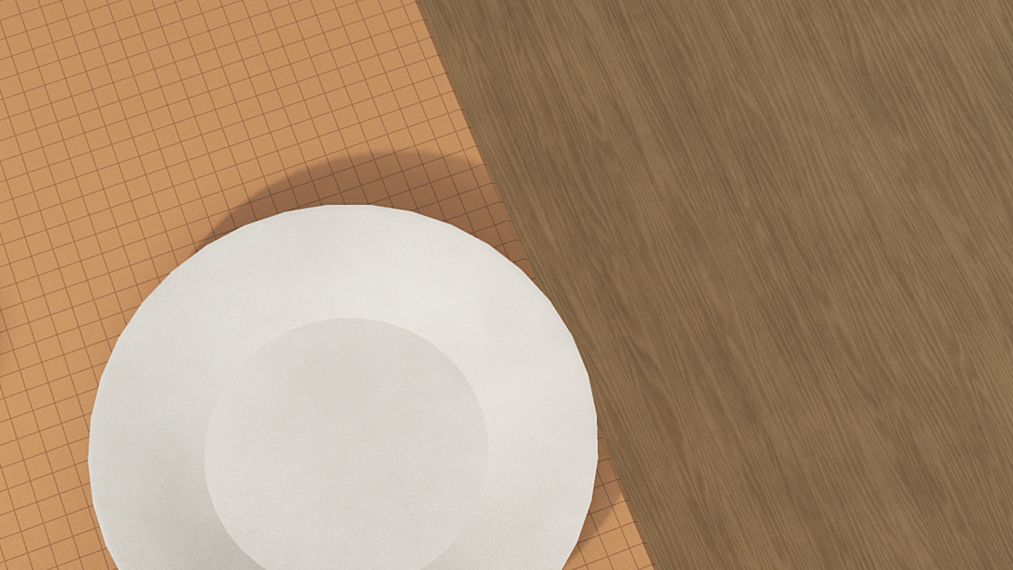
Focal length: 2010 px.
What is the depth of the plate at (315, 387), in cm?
80.0
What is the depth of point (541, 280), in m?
1.508
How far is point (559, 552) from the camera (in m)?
0.777
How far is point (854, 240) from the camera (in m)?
1.524
